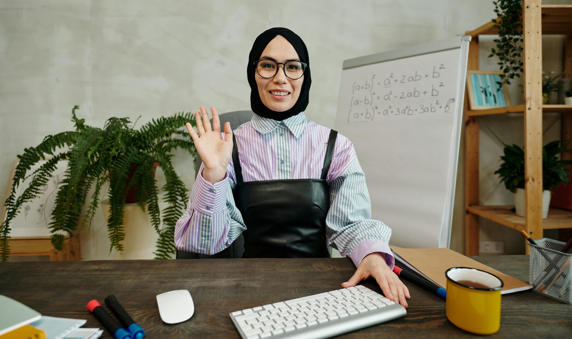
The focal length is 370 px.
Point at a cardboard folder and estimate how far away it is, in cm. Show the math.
Pixel: (449, 260)
Opposite edges: (392, 249), (531, 287)
Size in pixels = √((531 - 392)² + (287 - 249)²) = 144 px
Actual size ≈ 30.1 cm
Distance = focal length · actual size / size in pixels = 370 · 30.1 / 144 = 77.3 cm
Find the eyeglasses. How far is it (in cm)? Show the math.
Pixel: (273, 69)
Opposite edges: (254, 66), (305, 70)
Size in pixels = √((305 - 254)² + (70 - 66)²) = 51 px
Actual size ≈ 13.5 cm
Distance = focal length · actual size / size in pixels = 370 · 13.5 / 51 = 97.9 cm
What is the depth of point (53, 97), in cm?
192.2
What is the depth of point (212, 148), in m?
0.863
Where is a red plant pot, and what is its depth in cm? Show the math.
Pixel: (132, 189)
Opposite edges: (125, 202), (153, 162)
Size in pixels = √((153 - 125)² + (202 - 162)²) = 49 px
Actual size ≈ 21.6 cm
Distance = focal length · actual size / size in pixels = 370 · 21.6 / 49 = 163.1 cm
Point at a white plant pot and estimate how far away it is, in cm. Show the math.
Pixel: (135, 232)
Opposite edges: (126, 204), (145, 258)
Size in pixels = √((145 - 126)² + (258 - 204)²) = 57 px
Actual size ≈ 25.6 cm
Distance = focal length · actual size / size in pixels = 370 · 25.6 / 57 = 166.2 cm
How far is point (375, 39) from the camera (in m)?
2.010
